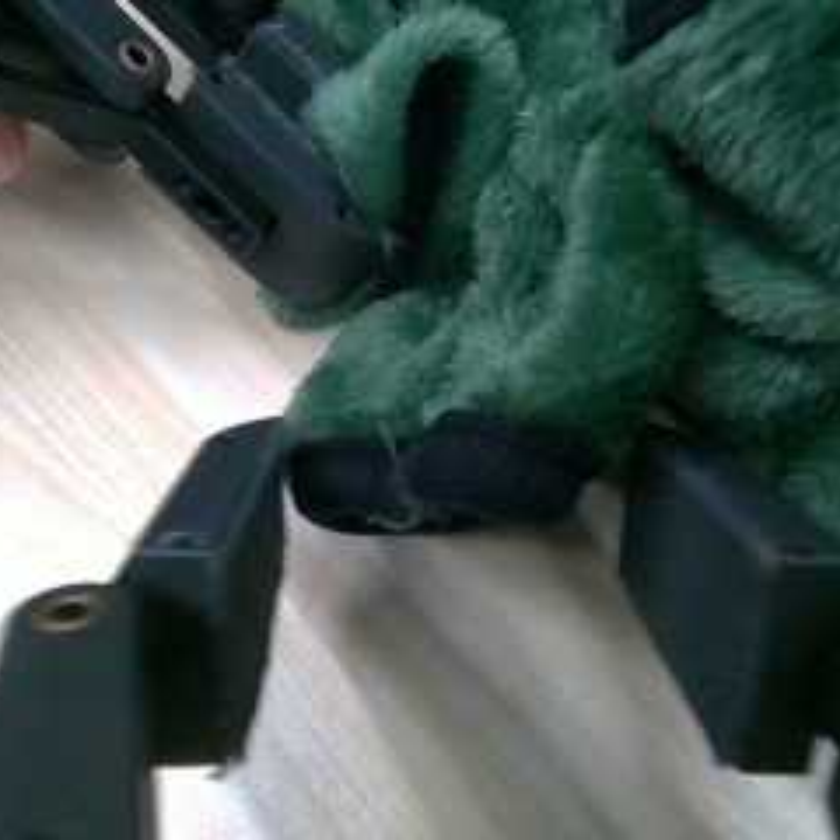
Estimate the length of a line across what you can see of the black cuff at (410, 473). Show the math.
Actual size ≈ 3.7 cm
Edges: (292, 481), (599, 461)
Apparent size = sqrt((599 - 292)^2 + (481 - 461)^2) = 308 px
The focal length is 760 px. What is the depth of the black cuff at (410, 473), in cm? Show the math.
Depth = focal length * actual size / apparent size = 760 * 3.7 / 308 = 9.1 cm
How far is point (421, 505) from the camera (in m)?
0.103
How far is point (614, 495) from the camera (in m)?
0.120
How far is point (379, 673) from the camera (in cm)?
11.3
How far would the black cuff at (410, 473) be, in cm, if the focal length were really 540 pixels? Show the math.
Depth = focal length * actual size / apparent size = 540 * 3.7 / 308 = 6.5 cm
